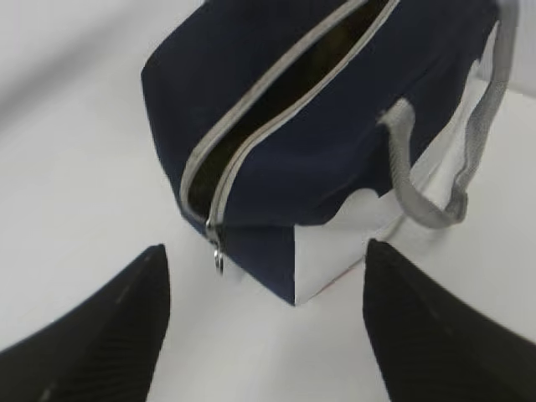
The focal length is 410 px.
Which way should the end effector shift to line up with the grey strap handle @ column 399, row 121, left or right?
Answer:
right
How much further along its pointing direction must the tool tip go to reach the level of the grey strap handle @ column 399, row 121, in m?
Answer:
about 0.084 metres
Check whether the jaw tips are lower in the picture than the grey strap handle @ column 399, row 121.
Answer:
yes
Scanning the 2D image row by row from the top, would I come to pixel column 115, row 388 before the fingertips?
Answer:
no
